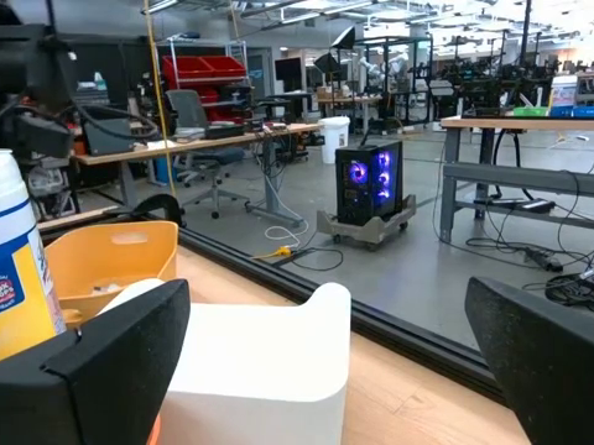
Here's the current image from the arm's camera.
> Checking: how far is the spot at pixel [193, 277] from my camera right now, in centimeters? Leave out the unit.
58
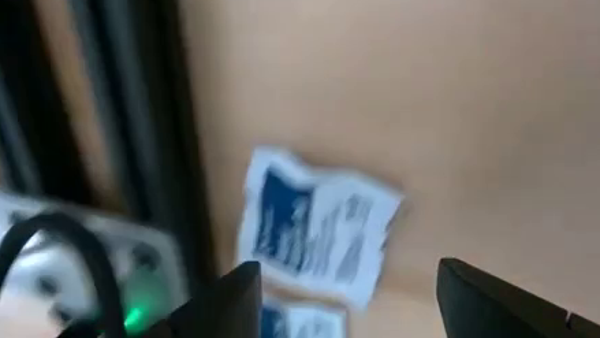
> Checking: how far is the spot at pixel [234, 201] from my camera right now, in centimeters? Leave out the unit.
14
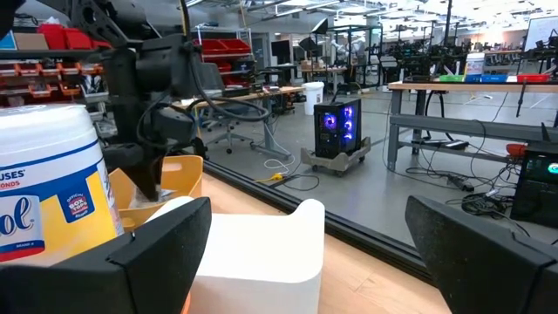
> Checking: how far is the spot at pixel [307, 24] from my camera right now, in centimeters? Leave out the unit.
489
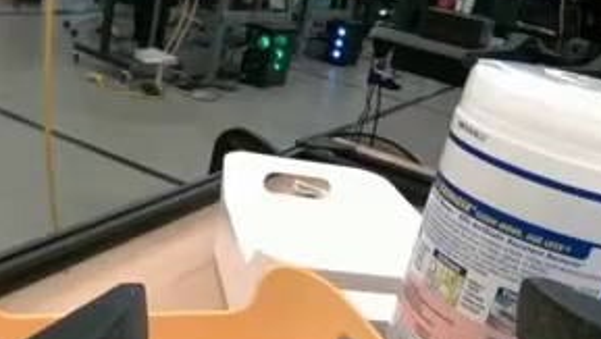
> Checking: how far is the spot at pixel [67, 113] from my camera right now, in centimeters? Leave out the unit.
308
